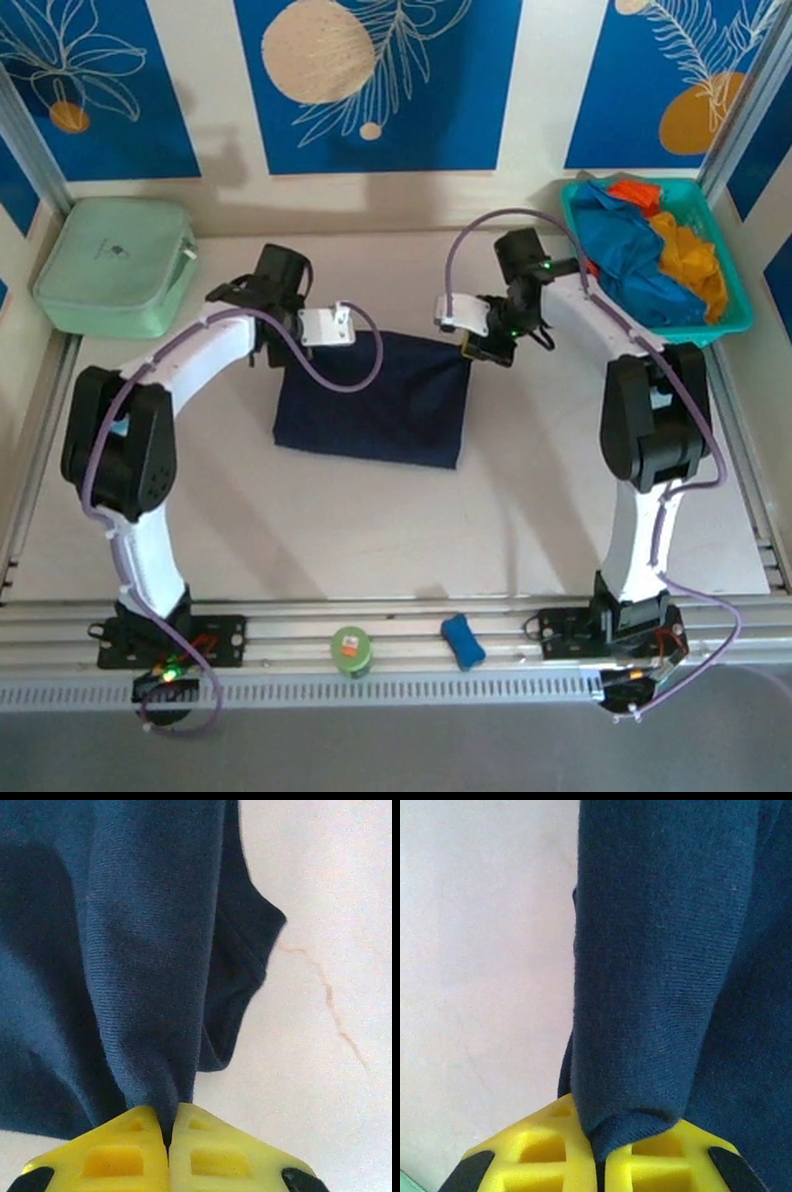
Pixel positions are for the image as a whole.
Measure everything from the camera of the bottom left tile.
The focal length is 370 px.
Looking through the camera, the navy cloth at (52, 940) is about 16.0cm away.
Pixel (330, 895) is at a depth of 20.1cm.
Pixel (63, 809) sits 16.5cm from the camera.
